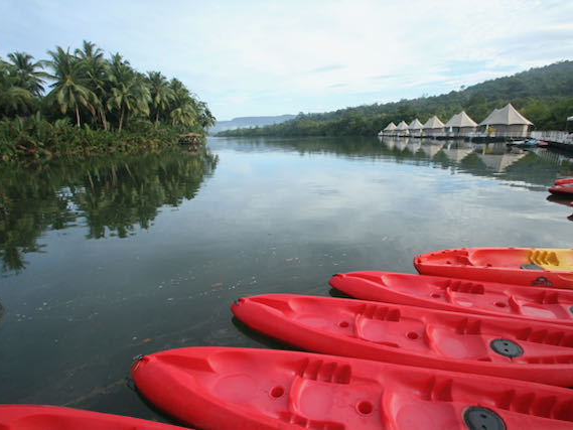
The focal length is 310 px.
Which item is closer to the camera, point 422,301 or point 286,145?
point 422,301

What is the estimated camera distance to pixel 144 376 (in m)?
3.53

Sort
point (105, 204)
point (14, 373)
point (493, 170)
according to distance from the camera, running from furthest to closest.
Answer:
point (493, 170) → point (105, 204) → point (14, 373)

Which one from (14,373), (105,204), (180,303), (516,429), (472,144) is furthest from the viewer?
(472,144)

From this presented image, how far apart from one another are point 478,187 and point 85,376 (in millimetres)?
16513

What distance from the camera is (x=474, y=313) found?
421 cm

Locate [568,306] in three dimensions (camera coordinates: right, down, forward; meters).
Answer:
(4.01, 1.30, 4.28)

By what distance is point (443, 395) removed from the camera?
9.44 ft

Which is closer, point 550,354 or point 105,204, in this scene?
point 550,354

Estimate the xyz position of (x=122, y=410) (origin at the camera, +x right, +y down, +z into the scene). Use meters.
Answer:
(-1.82, 2.18, 3.59)

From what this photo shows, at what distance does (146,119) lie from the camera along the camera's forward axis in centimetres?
4885

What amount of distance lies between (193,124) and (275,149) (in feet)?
61.6

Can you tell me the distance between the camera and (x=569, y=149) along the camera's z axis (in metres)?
28.1

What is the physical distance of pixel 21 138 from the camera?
25.6m

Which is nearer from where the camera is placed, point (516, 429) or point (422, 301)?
point (516, 429)

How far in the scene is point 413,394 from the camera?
9.73 feet

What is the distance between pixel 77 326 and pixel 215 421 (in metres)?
3.49

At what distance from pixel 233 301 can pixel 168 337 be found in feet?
4.01

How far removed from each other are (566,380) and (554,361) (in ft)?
1.04

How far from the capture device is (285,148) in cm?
4805

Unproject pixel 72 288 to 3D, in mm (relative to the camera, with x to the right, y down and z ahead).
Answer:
(-4164, 1433, 6324)

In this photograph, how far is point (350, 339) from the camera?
12.1 ft

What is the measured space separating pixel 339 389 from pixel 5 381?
4.20 meters
